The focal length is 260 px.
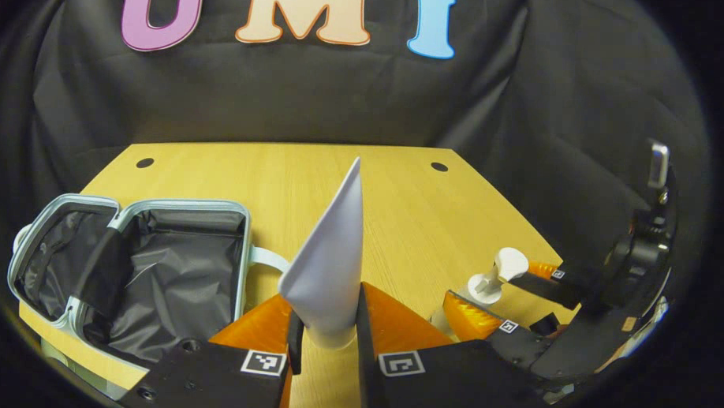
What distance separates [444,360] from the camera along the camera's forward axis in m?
0.067

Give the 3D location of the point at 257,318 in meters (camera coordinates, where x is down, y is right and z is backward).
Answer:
(0.060, -0.045, -0.097)

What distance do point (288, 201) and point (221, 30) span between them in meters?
0.500

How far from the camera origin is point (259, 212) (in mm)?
433

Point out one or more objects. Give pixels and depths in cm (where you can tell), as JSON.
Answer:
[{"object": "tube", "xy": [329, 263]}, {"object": "counter", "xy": [398, 209], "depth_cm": 50.6}, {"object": "open suitcase", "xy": [146, 272], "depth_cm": 25.6}]

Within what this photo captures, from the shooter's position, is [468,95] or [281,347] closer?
[281,347]

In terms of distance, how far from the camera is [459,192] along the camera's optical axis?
0.601 m

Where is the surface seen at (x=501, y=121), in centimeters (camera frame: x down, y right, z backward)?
(-32.2, 52.2, -77.7)

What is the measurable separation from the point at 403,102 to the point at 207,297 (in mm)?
722

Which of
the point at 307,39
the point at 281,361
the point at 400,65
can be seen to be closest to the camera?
the point at 281,361

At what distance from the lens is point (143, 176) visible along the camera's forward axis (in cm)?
43.5

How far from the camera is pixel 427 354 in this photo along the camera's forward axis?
0.071m

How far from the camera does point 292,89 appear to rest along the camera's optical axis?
1.881 feet

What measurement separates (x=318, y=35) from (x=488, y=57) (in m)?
0.567

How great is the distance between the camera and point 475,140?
80.5 centimetres

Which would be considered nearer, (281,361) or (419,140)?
(281,361)

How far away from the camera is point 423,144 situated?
811mm

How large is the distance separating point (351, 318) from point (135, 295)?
332 millimetres
